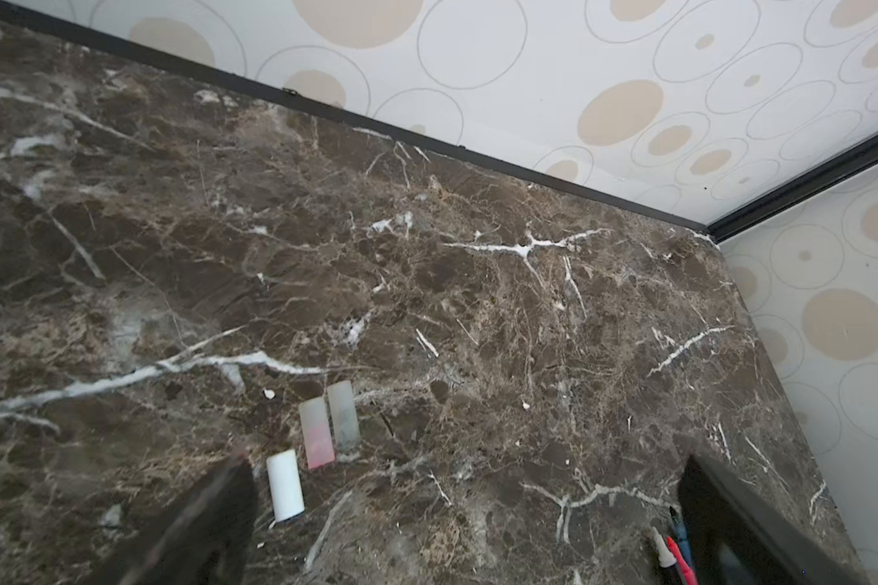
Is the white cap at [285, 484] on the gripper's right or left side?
Left, that's it.
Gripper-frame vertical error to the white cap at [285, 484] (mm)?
Move 132mm down.
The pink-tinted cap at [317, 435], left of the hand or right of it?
The answer is left.
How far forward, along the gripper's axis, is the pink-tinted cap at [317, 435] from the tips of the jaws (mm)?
Something like 117mm.
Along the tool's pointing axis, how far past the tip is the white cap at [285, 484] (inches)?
It's 4in.
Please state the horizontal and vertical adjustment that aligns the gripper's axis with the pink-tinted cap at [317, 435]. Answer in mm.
Move 91mm to the left and 128mm down.
